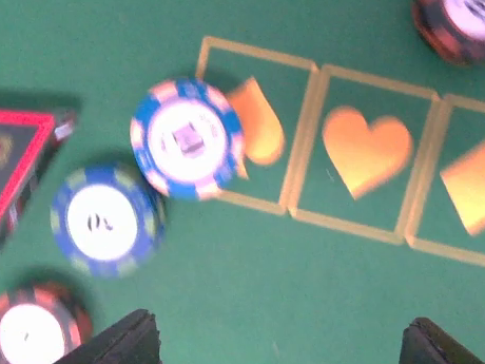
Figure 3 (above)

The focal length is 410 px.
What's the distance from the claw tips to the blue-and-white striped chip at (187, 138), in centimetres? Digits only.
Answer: 8.0
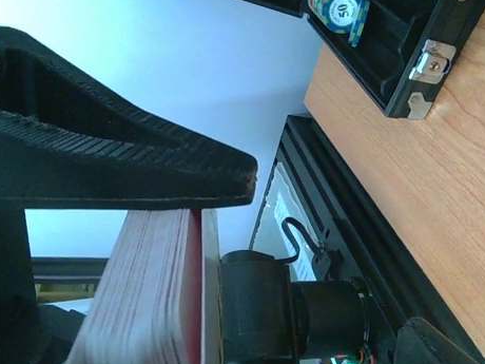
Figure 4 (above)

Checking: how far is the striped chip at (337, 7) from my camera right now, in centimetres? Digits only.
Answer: 37.4
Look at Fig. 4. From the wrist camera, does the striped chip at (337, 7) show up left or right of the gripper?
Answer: right
